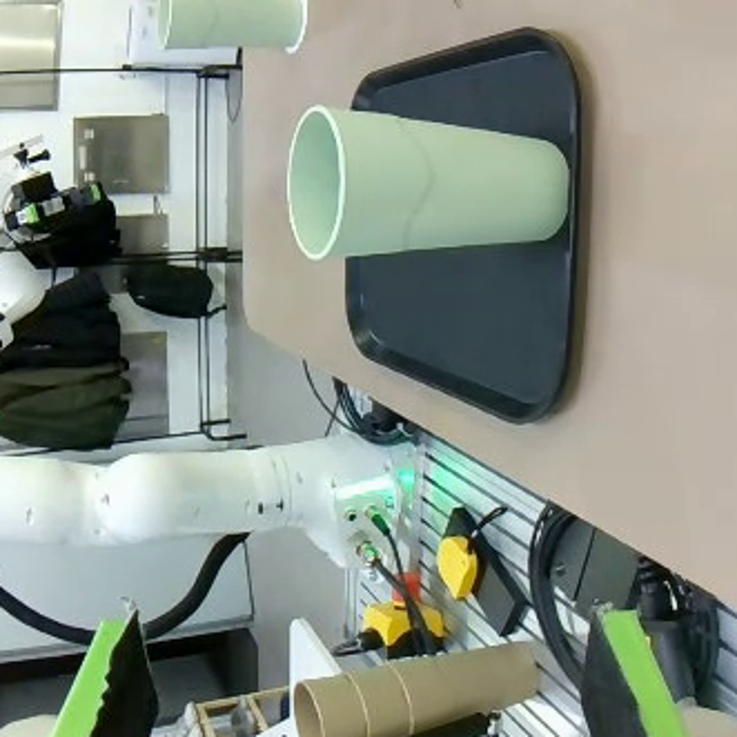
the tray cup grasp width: 75 millimeters
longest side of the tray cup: 172 millimeters
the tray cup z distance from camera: 425 millimeters
